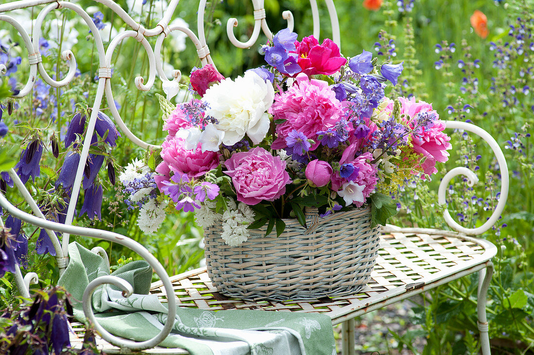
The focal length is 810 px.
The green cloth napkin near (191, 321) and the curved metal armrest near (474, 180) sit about 0.7 m from each other.
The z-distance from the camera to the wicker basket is 1.3 m.
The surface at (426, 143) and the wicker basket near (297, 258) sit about 0.3 m from each other.
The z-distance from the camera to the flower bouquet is 1.3 m.
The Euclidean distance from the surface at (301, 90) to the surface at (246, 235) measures 0.2 m.
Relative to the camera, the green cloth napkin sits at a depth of 1.2 m.
